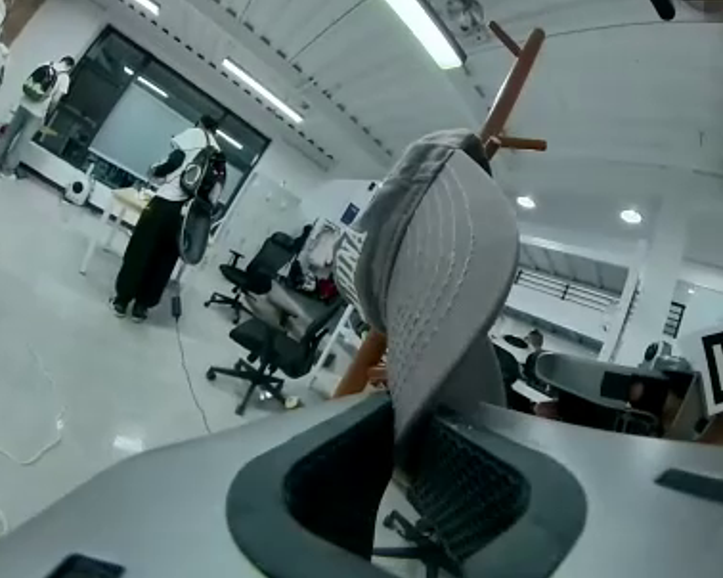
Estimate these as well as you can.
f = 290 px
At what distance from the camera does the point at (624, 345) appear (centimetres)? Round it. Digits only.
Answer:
147
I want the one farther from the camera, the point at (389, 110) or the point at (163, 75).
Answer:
point at (163, 75)
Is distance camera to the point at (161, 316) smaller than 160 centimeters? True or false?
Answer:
false
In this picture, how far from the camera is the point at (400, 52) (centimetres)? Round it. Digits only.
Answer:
192
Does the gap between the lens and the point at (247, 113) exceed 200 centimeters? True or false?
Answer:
true
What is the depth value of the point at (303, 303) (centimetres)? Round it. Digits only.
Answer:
506
